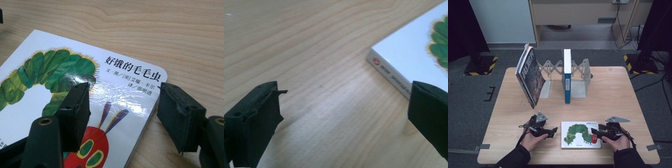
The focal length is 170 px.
The estimated depth of pixel (x=408, y=3) from the camera is 198 millimetres.
Checking pixel (x=276, y=4) against pixel (x=259, y=57), the farther from the camera turns out to be pixel (x=276, y=4).
Between pixel (x=366, y=134) and the book near (x=433, y=46), the one more in the foreground is pixel (x=366, y=134).
From where the picture was taken, pixel (x=361, y=164) is about 110 millimetres away.
